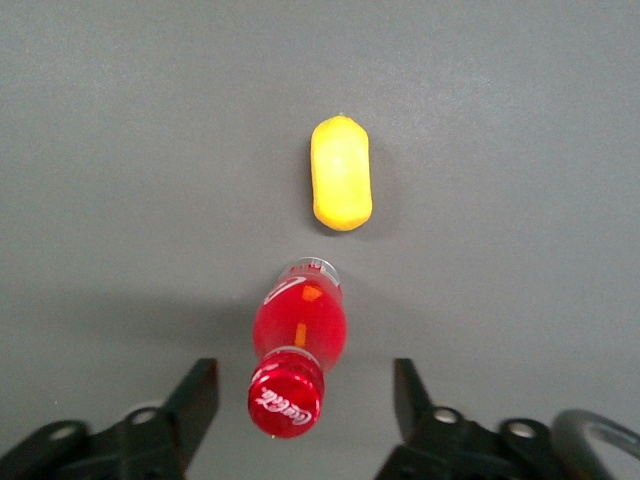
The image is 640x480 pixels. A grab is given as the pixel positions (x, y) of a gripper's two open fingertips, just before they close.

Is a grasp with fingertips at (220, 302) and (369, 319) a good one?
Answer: No

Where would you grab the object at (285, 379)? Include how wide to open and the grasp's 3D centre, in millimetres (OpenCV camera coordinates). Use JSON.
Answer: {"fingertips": [[239, 340], [340, 391]], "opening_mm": 48, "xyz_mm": [-14, 53, 162]}

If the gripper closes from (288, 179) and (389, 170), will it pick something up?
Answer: Yes

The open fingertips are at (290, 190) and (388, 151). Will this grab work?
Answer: Yes

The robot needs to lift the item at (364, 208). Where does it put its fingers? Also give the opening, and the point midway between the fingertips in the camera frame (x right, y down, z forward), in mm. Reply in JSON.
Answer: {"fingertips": [[298, 178], [379, 172]], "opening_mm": 63, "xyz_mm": [11, -50, 299]}

